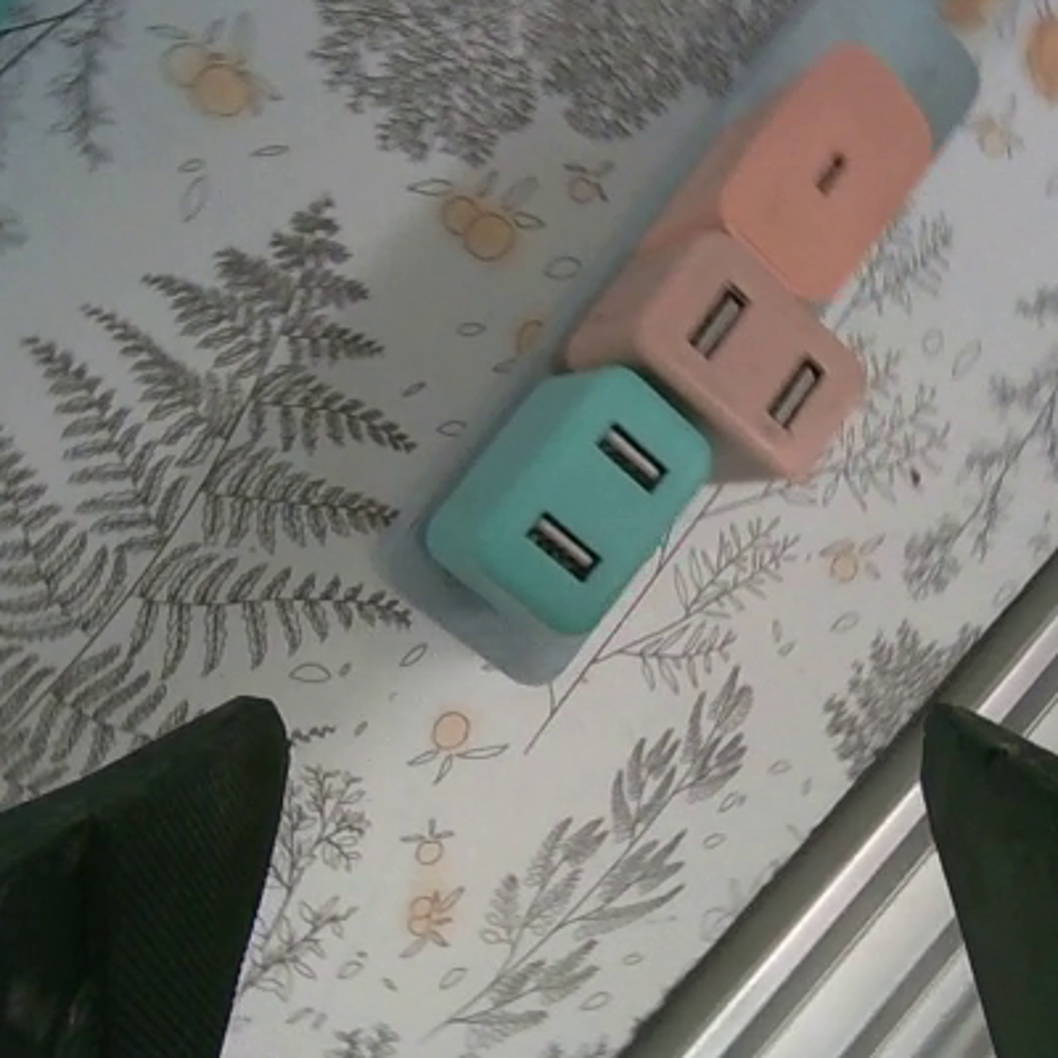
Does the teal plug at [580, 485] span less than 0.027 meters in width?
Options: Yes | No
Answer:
No
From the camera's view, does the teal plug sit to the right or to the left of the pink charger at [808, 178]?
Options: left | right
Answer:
left
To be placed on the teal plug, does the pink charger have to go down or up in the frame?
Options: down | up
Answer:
down
